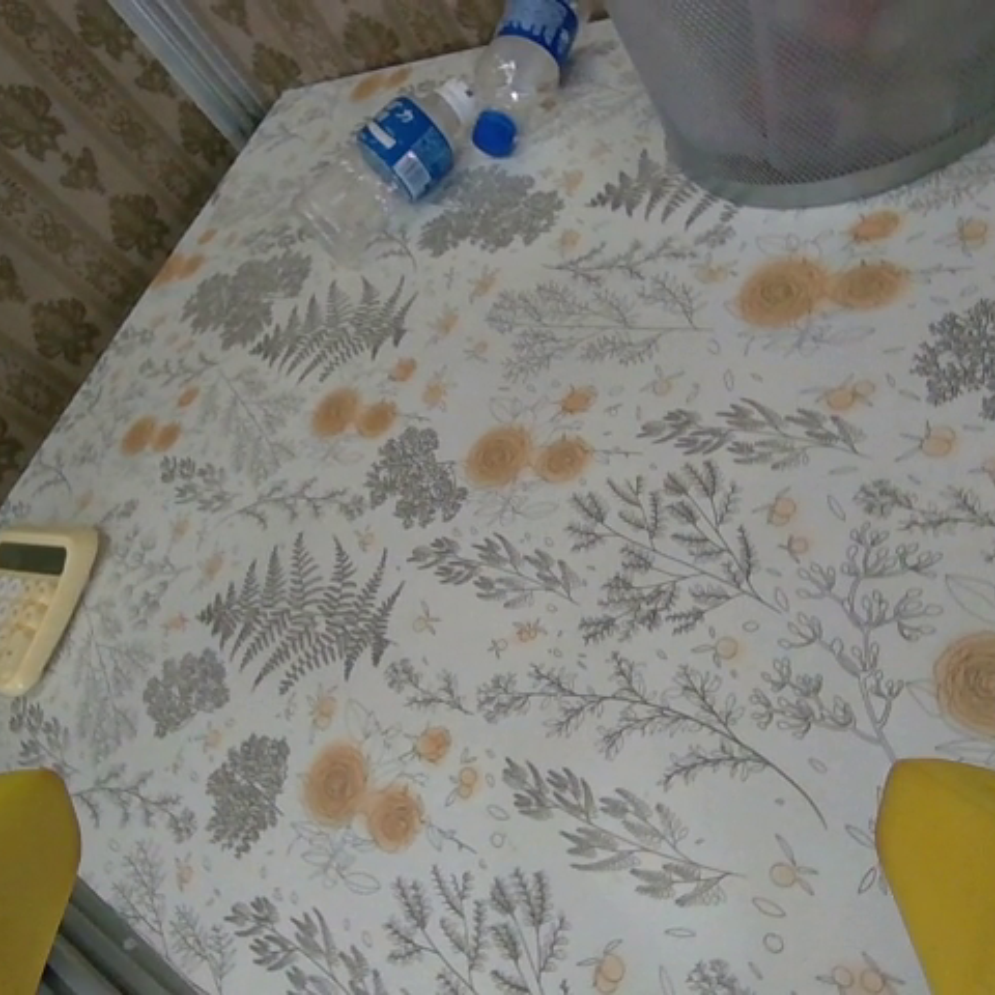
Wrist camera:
- the white bottle at (401, 156) measured length (mm): 160
- true width of the white bottle at (401, 156) (mm): 67
- the beige calculator at (17, 606)–the white bottle at (401, 156) distance (mm): 433
